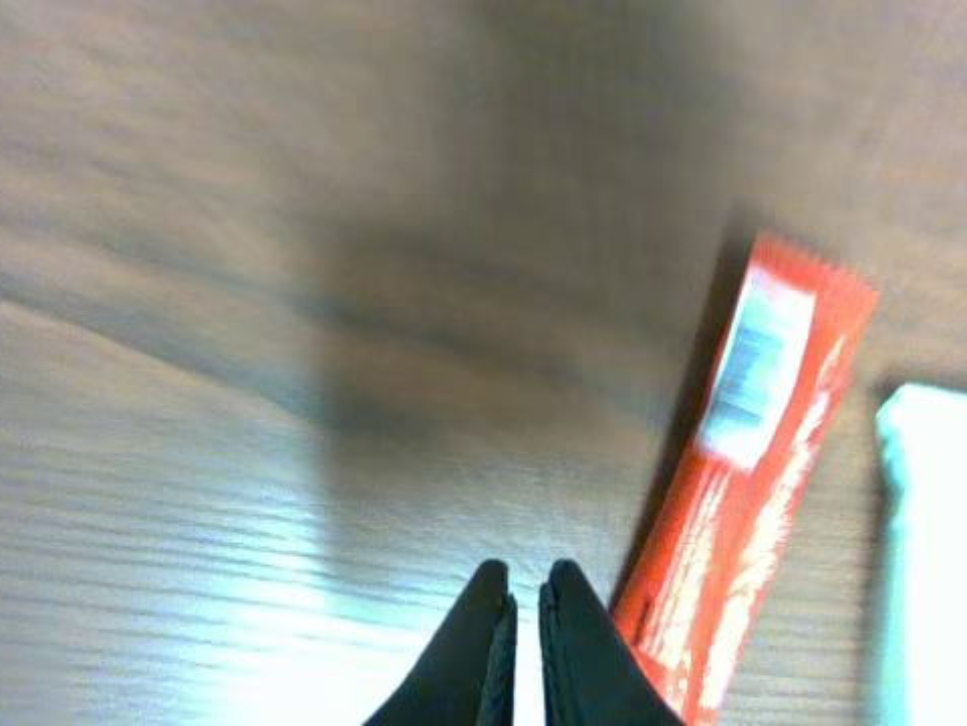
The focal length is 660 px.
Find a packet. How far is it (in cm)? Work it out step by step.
Position in the image: (685, 612)
Edges: (682, 460), (797, 505)
Size in pixels = √((797 − 682)² + (505 − 460)²) = 123 px
Real size ≈ 2.7 cm
Distance = focal length × real size ÷ size in pixels = 660 × 2.7 ÷ 123 = 14.5 cm
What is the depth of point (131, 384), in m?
0.125
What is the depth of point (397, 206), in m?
0.129
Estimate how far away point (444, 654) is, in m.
0.066
